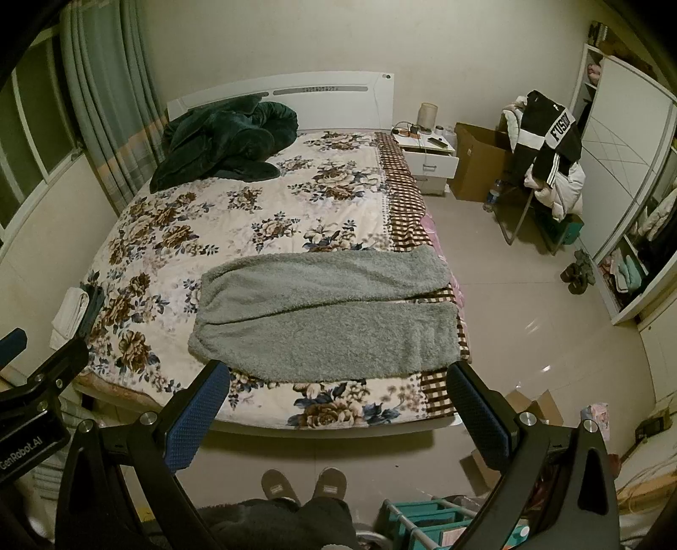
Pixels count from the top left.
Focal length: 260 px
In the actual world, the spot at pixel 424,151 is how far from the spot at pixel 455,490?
It comes to 7.0 ft.
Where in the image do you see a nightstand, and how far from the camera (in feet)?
427,152, 5.5 ft
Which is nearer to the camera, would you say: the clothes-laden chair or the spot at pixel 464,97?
The nearer one is the clothes-laden chair.
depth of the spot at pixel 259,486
3.0 ft from the camera.
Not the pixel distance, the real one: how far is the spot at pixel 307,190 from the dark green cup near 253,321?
I don't see any dark green cup in this image.
